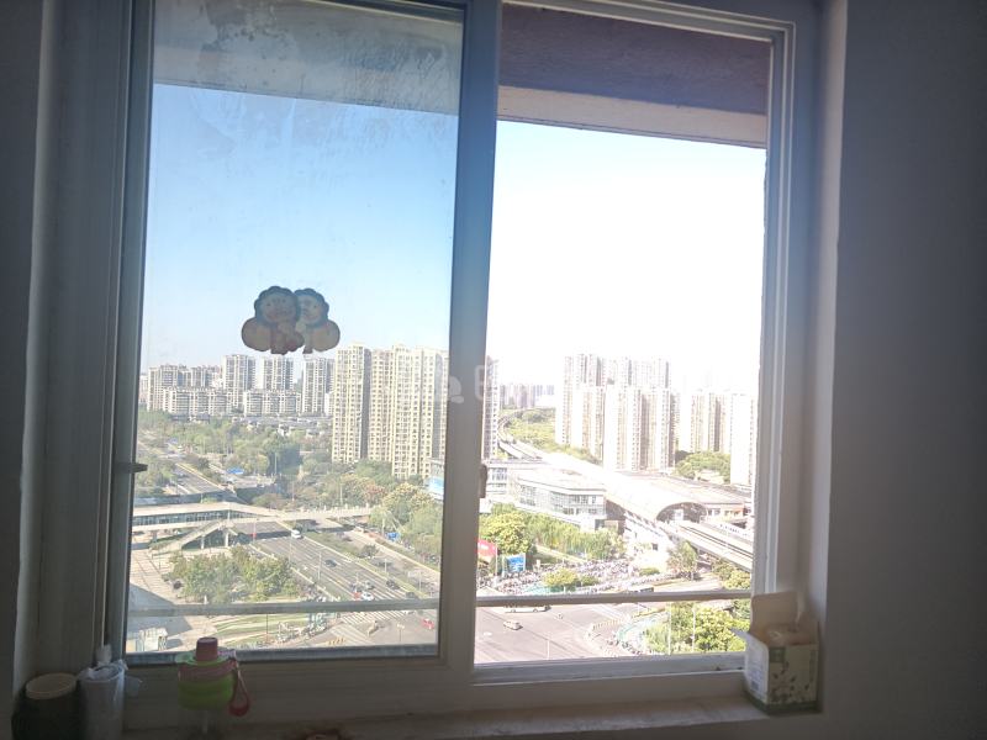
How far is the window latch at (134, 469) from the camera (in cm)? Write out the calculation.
Endpoints: (116, 468), (148, 468)
True size ≈ 6.0 cm
Size in the image = 148 - 116 = 32 px
Focal length ≈ 680 px
Distance from the camera = focal length × true size / size in the image = 680 × 6.0 / 32 = 127.5 cm
